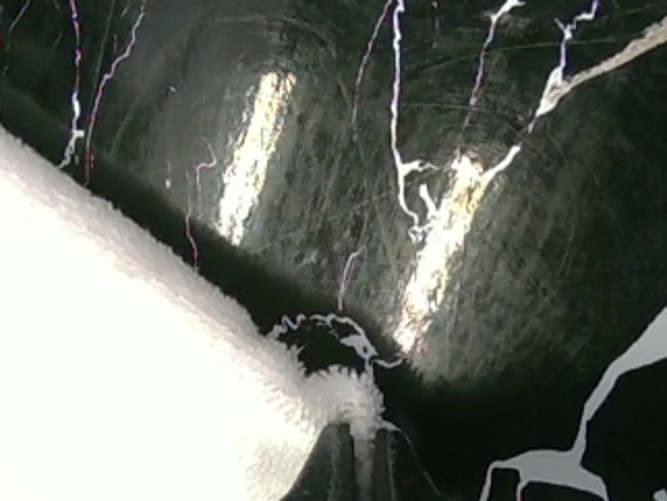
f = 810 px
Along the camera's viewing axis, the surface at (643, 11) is 118 mm out.
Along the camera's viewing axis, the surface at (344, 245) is 151 mm out.
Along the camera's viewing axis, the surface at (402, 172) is 143 mm out.
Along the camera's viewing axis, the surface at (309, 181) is 154 mm out.
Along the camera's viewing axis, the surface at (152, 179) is 177 mm out.
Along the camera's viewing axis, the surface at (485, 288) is 136 mm out.
